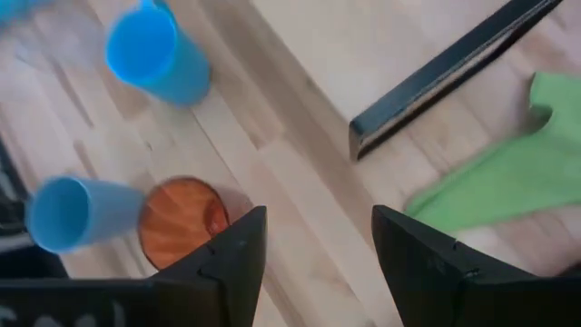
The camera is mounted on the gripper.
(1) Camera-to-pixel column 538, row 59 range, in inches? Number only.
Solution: 12.7
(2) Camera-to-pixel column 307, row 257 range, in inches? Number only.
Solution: 13.8
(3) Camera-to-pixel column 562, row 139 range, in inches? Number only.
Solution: 11.8
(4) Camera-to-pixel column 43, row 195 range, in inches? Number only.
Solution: 12.1
